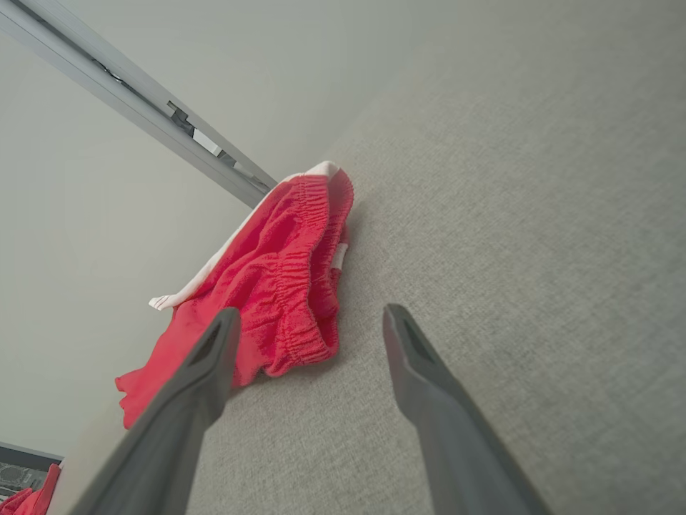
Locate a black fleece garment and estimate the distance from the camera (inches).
I can't find the black fleece garment in this picture.
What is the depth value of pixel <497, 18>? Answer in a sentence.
Its depth is about 10.4 inches.
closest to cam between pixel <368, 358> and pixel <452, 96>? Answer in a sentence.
Pixel <368, 358> is nearer the lens.
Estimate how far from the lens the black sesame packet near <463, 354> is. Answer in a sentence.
I can't tell, because I don't see any black sesame packet.
